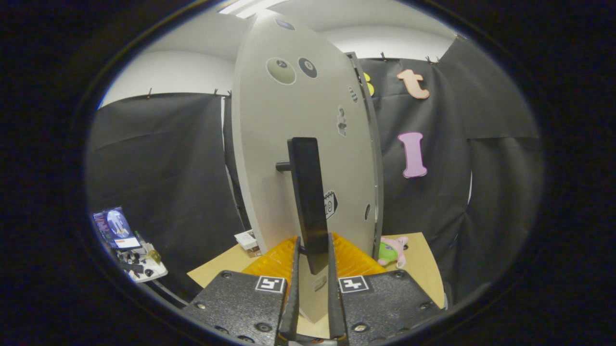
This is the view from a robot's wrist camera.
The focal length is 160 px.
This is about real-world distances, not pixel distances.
Q1. Measure the straight-line distance from the point at (232, 227) to the point at (233, 153). Reply in plain English.
A1. The distance separating the point at (232, 227) and the point at (233, 153) is roughly 0.686 m.

Q2. Camera-wise, the point at (382, 258) or the point at (194, 198), which is closer? Reply in plain English.
A2. When the point at (382, 258) and the point at (194, 198) are compared by distance to the camera, the closer is the point at (382, 258).

Q3. Determine the distance from the point at (382, 258) to the point at (226, 147). Reply in plain English.
A3. Straight-line distance, the point at (382, 258) to the point at (226, 147): 1.326 m.

Q4. What's the camera depth reading for the point at (233, 153)? Reply in plain English.
A4. The camera's distance to the point at (233, 153) comes out to 1.093 m.

Q5. Looking at this photo, what's the depth of the point at (232, 227)? Reply in plain English.
A5. Relative to the camera, the point at (232, 227) sits at a depth of 1.122 m.

Q6. What's the depth of the point at (225, 129) in this frame? Reply in plain English.
A6. The z-distance from the camera to the point at (225, 129) is 1.085 m.

